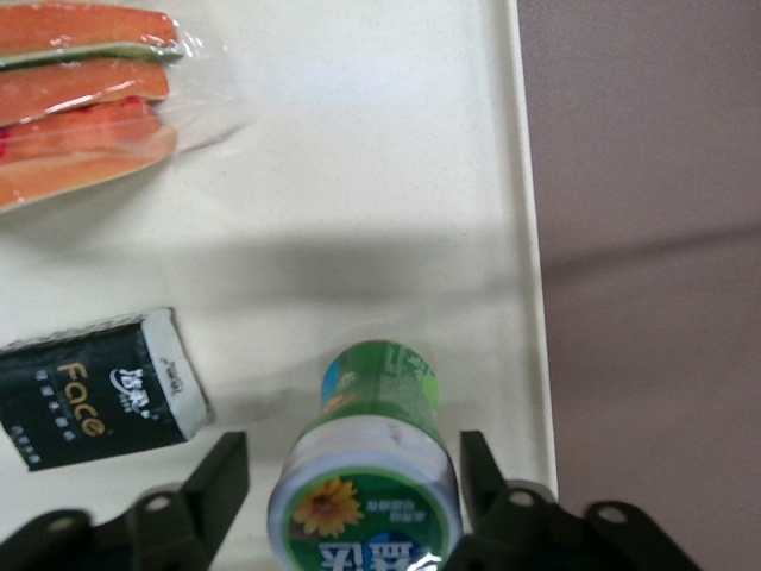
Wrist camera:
nearest to tool tip (the green gum @ 370,471 vs the cream tray @ 358,179):
green gum
